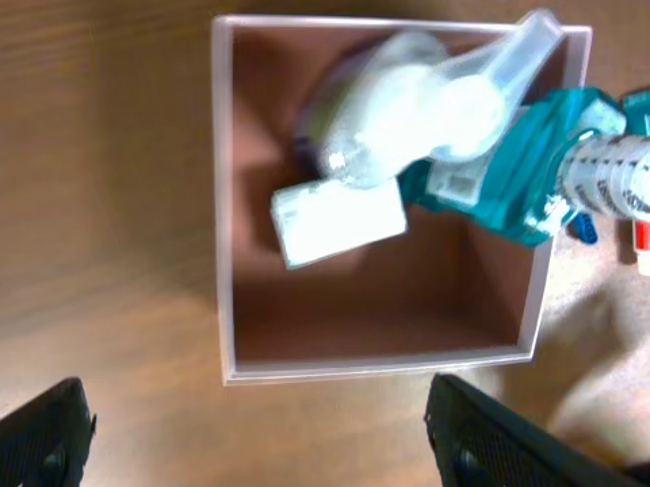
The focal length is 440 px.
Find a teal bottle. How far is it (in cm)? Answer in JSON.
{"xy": [520, 177], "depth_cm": 20.5}
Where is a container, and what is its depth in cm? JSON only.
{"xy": [225, 272], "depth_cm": 24.3}
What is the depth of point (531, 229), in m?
0.204
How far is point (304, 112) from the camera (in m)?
0.301
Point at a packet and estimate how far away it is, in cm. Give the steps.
Location: (340, 219)
Endpoints: (277, 232), (400, 198)
Size in the image = sqrt((400 - 277)^2 + (232 - 198)^2) = 128 px
True size: about 8.7 cm
Distance = focal length * true size / size in the image = 440 * 8.7 / 128 = 29.9 cm
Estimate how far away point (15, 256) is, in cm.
30.6
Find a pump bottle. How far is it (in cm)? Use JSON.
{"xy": [412, 114], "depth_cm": 15.8}
